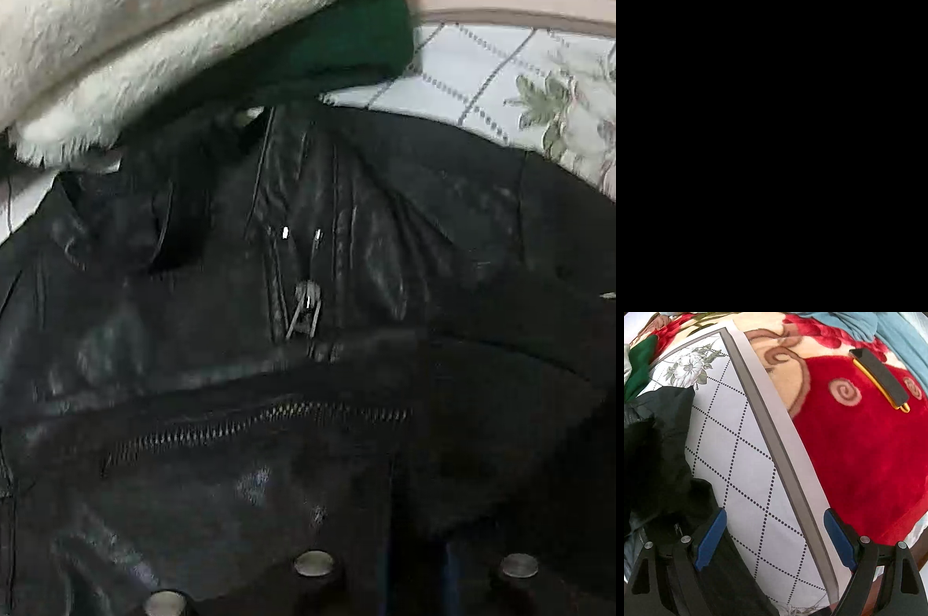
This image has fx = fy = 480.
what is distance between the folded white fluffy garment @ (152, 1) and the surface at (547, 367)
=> About 25 cm
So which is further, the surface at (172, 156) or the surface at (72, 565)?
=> The surface at (172, 156)
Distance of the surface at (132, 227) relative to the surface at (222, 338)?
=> About 10 cm
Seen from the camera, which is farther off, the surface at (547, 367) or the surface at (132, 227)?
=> The surface at (132, 227)
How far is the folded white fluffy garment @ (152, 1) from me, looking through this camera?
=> About 21 cm
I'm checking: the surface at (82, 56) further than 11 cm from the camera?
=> Yes
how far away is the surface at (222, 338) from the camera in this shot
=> About 22 cm
